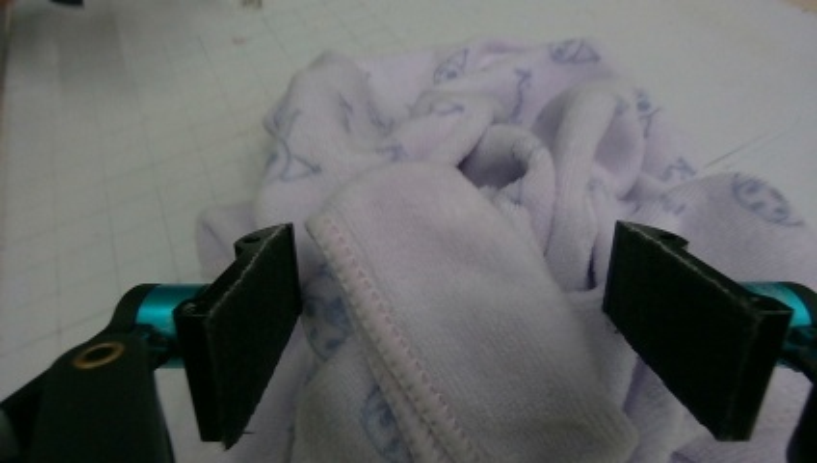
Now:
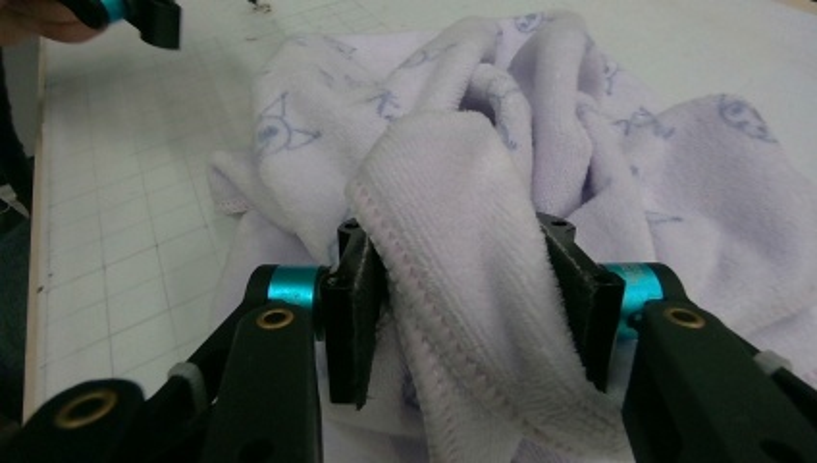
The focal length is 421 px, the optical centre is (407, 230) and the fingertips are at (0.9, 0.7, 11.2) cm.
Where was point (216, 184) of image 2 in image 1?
[204, 243]
